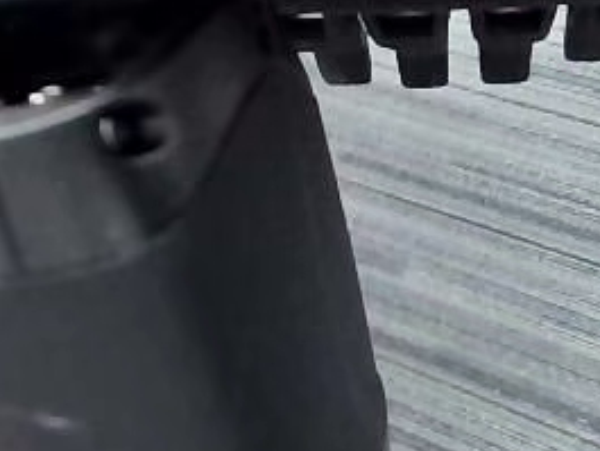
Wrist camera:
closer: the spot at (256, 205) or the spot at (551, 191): the spot at (256, 205)
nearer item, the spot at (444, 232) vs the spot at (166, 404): the spot at (166, 404)
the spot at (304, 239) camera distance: 7 cm
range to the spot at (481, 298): 56 cm
